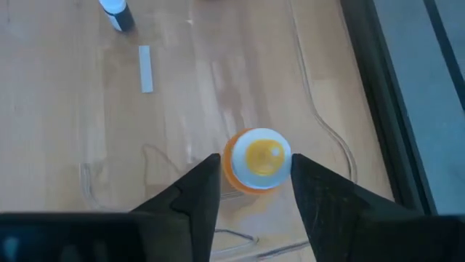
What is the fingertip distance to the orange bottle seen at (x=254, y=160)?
Estimated at 0.4 in.
